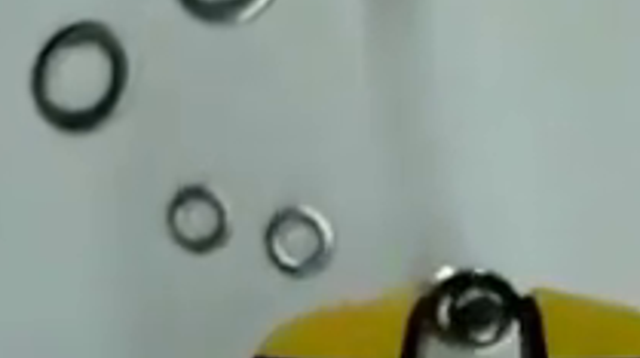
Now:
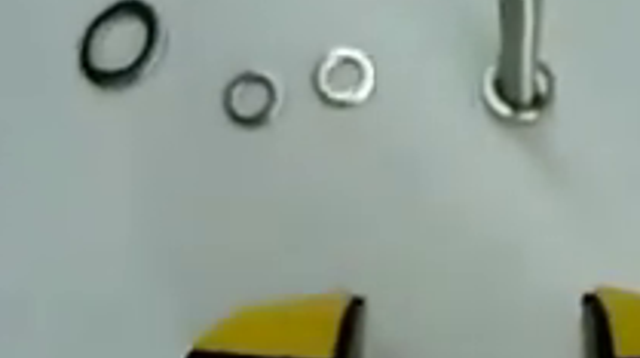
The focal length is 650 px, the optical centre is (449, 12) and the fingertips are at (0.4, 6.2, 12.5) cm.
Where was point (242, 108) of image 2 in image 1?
[186, 228]
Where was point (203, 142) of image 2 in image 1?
[135, 245]
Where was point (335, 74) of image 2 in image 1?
[291, 234]
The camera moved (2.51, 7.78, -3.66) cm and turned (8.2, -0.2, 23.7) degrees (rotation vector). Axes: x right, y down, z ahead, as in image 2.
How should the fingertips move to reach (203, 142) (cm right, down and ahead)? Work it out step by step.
In image 1: (135, 245)
Lens distortion: too large to triangulate
Depth ≈ 18.6 cm
Right of the camera ≈ -7.5 cm
Down from the camera ≈ 4.0 cm
From the fingertips = (right, down, depth) − fingertips = (-7.5, 4.0, 18.6) − (0.4, 6.2, 12.5) = (-7.9, -2.2, 6.1) cm
Is that point where the fingertips would close? no
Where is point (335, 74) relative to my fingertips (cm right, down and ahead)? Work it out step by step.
In image 1: (291, 234)
Lens distortion: significant, but it mostly cancels in the depth
With the camera's turn undone = (291, 234) rotated by (-8.2, 0.2, -23.7) degrees = (412, 390)
Disparity in y = 390 − 74 = 316 px
Pixels from centre = 390 − 12 = 378 px
Depth = (focal length × move down − pixels from centre × move ahead) ÷ disparity = (650 × 7.78 − 378 × (-3.66)) ÷ 316 = (5057 − (-1383.48)) ÷ 316 = 6440.48 ÷ 316 = 20.4 cm
Right of the camera = (x − centre x) × depth ÷ focal length = (335 − 449) × 20.4 ÷ 650 = -3.6 cm
Down from the camera = (y − centre y) × depth ÷ focal length = (74 − 12) × 20.4 ÷ 650 = 1.9 cm
From the fingertips = (right, down, depth) − fingertips = (-3.6, 1.9, 20.4) − (0.4, 6.2, 12.5) = (-4.0, -4.3, 7.9) cm
Is that point where the fingertips would close? no
